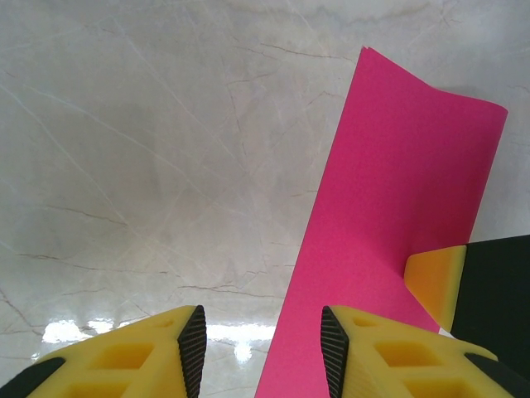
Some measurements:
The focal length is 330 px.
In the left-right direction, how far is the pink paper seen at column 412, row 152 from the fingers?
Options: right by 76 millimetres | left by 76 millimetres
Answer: right by 76 millimetres
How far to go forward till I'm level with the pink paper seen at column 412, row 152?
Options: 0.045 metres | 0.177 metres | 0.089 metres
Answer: 0.089 metres
